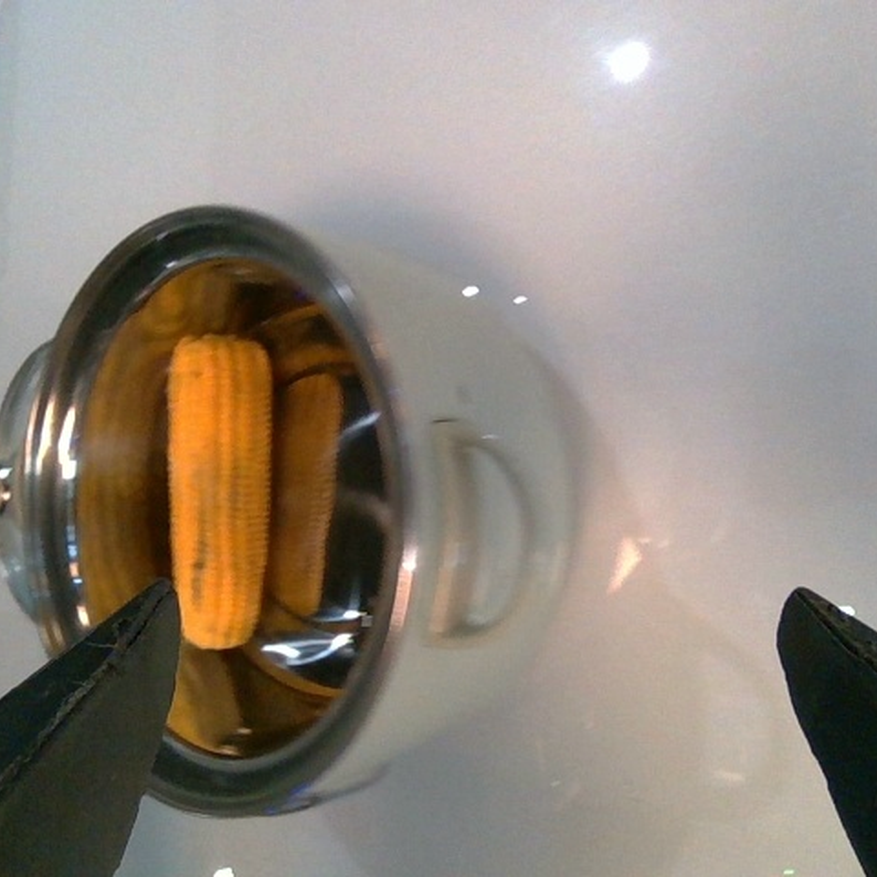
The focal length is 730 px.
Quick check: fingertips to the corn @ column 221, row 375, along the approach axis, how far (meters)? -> 0.233 m from the fingertips.
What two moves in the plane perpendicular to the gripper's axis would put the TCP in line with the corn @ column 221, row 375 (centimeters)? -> It's 10.0 cm left and 7.1 cm down in the gripper's frame.
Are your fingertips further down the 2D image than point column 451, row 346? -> Yes.
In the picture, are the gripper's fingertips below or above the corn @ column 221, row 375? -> In the picture, the gripper's fingertips are below the corn @ column 221, row 375.
